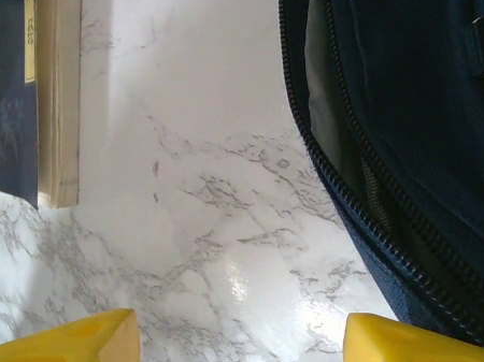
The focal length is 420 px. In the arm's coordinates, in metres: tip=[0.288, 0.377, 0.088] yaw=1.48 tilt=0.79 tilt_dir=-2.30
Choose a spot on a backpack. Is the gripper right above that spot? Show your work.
Backpack: at (431, 22)
Going straight down, the gripper lands at: (373, 273)
Error right in the picture ≈ 0.025 m
Error up in the picture ≈ 0.079 m
Picture right, in the arm's axes = (cos(yaw), sin(yaw)) = (cos(1.48), sin(1.48)) = (0.091, 0.996)
Picture up, in the arm's axes = (-sin(yaw), cos(yaw)) = (-0.996, 0.091)
Move = error right · picture right + error up · picture up = 0.025 · (0.091, 0.996) + 0.079 · (-0.996, 0.091) = (-0.076, 0.032) m
Goal = tip + move = (0.288, 0.377) + (-0.076, 0.032) = (0.212, 0.409) m
Length of the move = √((-0.076)² + 0.032²) = 0.082 m
Lined up (within 0.02 m)? 0.082 ≥ 0.02, so no
